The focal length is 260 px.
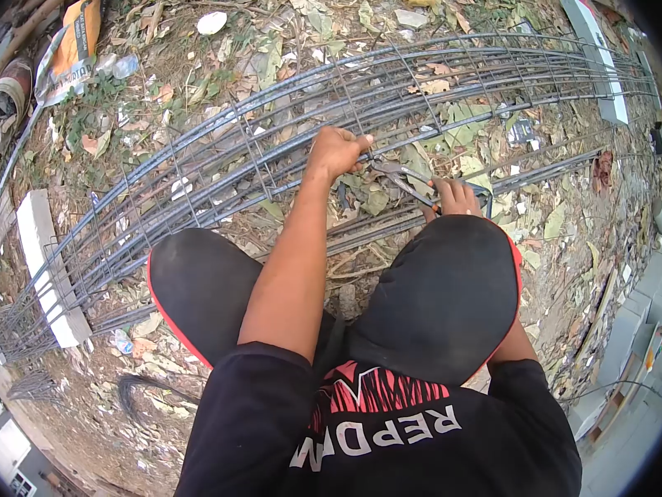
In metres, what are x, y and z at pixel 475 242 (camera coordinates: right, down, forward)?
(0.106, -0.004, 0.165)

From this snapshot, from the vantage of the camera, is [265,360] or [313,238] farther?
[313,238]

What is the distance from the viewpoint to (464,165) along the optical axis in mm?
519

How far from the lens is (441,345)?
17.7cm

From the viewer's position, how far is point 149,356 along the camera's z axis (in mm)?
641

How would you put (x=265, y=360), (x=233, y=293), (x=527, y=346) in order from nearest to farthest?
(x=265, y=360), (x=233, y=293), (x=527, y=346)

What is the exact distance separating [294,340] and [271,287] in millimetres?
58

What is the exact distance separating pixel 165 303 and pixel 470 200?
445 mm

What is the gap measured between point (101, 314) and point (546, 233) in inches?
59.07

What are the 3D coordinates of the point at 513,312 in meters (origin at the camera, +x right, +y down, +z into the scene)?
(0.142, 0.049, 0.155)

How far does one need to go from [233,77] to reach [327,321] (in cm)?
58.0

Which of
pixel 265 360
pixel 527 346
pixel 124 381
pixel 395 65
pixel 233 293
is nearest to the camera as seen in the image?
pixel 265 360

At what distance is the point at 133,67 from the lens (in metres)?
0.408

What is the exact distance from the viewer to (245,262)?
0.288 m

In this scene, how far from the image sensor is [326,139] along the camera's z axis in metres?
0.359

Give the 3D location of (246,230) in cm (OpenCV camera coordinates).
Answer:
(-19.3, -4.1, 56.4)

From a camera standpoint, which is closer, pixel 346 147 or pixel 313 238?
pixel 313 238

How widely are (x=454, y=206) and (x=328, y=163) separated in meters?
0.201

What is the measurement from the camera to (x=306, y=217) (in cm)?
30.3

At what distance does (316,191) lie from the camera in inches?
12.68

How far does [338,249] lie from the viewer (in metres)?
0.569

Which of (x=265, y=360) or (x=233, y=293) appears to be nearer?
(x=265, y=360)

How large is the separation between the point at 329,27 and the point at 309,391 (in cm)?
70.2
